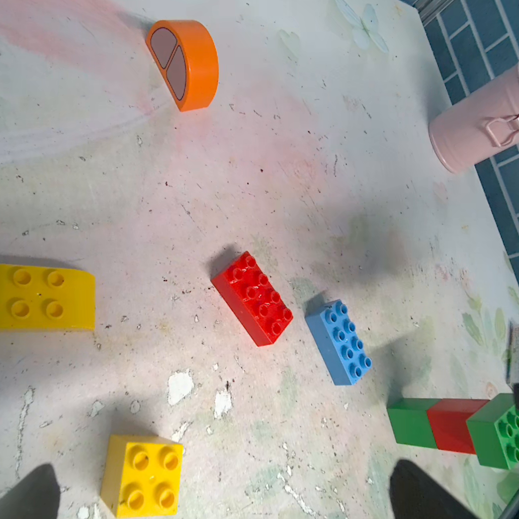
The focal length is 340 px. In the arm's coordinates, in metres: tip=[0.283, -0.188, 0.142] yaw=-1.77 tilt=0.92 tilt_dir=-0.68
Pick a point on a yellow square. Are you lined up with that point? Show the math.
Yellow square: pixel (143, 474)
Where the gripper would land if it went straight down: (115, 430)
Gap right in the picture ≈ 0.008 m
Gap up in the picture ≈ -0.018 m
Picture right, in the arm's axes = (cos(yaw), sin(yaw)) = (cos(-1.77), sin(-1.77)) = (-0.198, -0.980)
Picture up, in the arm's axes = (-sin(yaw), cos(yaw)) = (0.980, -0.198)
Move = gap right × picture right + gap up × picture up = 0.008 × (-0.198, -0.980) + (-0.018) × (0.980, -0.198) = (-0.019, -0.004) m
New position = tip + move = (0.283, -0.188) + (-0.019, -0.004) = (0.264, -0.192) m
Length of the move = √((-0.019)² + (-0.004)²) = 0.019 m
Lined up (within 0.02 m)? 0.019 < 0.02, so yes
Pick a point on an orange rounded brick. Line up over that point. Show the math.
Orange rounded brick: pixel (185, 64)
Where the gripper would land if it went straight down: (115, 430)
Gap right in the picture ≈ 0.025 m
Gap up in the picture ≈ 0.247 m
Picture right, in the arm's axes = (cos(yaw), sin(yaw)) = (cos(-1.77), sin(-1.77)) = (-0.198, -0.980)
Picture up, in the arm's axes = (-sin(yaw), cos(yaw)) = (0.980, -0.198)
Move = gap right × picture right + gap up × picture up = 0.025 × (-0.198, -0.980) + 0.247 × (0.980, -0.198) = (0.237, -0.073) m
New position = tip + move = (0.283, -0.188) + (0.237, -0.073) = (0.520, -0.261) m
Length of the move = √(0.237² + (-0.073)²) = 0.248 m
Lined up to begin with (within 0.02 m)? 0.248 ≥ 0.02, so no
